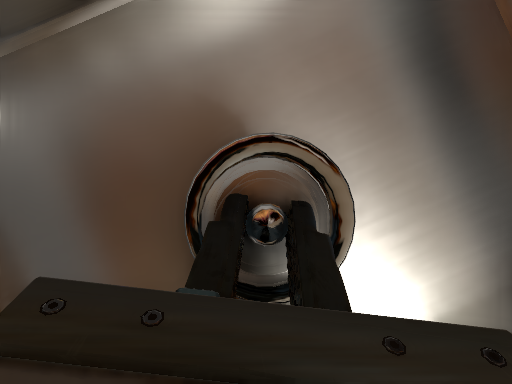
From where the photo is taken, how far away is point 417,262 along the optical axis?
0.572 ft

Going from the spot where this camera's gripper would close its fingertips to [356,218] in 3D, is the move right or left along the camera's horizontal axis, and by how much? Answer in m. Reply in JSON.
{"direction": "right", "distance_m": 0.048}

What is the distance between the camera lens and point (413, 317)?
0.571 feet

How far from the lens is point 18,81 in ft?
0.576

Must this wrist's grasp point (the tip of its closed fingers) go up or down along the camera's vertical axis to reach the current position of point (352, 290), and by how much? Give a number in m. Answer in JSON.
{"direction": "down", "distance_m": 0.041}

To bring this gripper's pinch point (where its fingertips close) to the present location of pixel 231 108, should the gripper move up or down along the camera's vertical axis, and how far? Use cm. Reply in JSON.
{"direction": "up", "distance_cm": 5.6}

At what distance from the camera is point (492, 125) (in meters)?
0.176

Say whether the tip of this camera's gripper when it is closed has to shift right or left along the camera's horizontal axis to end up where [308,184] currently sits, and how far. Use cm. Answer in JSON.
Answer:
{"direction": "right", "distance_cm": 2.2}

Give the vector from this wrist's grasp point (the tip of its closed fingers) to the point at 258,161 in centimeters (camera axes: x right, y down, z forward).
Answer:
(-0.4, -2.7, 0.6)

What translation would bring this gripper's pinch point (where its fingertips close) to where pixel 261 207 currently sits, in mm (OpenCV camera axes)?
(-3, -4, -14)

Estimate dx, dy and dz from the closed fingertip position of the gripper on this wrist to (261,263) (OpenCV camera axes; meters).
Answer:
(-0.003, 0.025, 0.004)

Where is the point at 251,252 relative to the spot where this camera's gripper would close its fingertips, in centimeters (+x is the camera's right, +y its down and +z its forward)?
(-0.8, 1.9, 0.3)

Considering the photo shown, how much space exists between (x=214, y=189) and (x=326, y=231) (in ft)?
0.204

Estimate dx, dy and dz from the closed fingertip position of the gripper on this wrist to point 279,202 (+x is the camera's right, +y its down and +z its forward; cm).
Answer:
(0.6, -0.6, 0.3)

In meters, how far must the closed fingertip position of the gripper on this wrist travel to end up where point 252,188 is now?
0.016

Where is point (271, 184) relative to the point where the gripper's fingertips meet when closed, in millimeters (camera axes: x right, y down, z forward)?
(2, -15, 4)

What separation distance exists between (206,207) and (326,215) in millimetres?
62

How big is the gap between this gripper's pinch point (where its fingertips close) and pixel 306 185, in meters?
0.026

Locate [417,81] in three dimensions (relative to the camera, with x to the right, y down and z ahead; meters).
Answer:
(0.087, -0.060, 0.176)

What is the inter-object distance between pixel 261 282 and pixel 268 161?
2.47 inches
